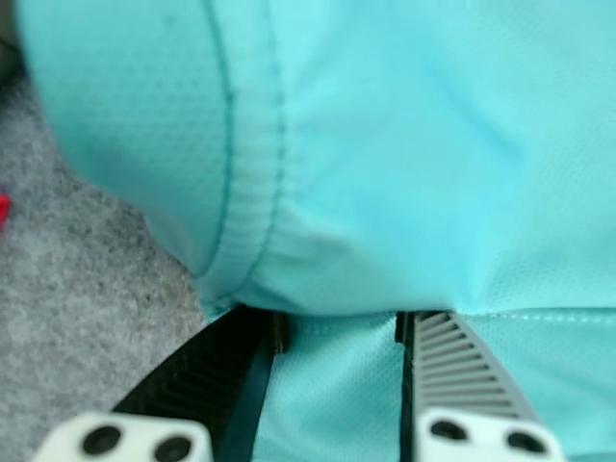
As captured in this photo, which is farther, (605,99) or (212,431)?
(605,99)

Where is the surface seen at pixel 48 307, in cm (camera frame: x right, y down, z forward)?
(-8.2, 2.4, 13.8)

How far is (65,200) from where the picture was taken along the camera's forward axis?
13.2 cm

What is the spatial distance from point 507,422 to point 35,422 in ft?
0.480

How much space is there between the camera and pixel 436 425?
2.95 inches

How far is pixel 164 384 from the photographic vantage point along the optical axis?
0.284 ft

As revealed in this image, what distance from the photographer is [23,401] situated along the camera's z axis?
0.144 m

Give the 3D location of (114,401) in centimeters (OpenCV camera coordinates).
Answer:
(-6.3, 5.5, 14.2)

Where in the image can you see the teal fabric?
[385,173]

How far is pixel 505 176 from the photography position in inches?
4.66

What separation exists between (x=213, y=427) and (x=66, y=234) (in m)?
0.086

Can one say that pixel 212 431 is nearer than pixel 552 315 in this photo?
Yes

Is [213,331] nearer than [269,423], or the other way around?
[213,331]

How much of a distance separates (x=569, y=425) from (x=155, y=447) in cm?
11.6

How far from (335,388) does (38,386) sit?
0.097 metres

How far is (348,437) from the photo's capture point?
0.433ft

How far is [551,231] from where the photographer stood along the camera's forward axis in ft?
0.395

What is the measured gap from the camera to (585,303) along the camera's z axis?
12.2 centimetres
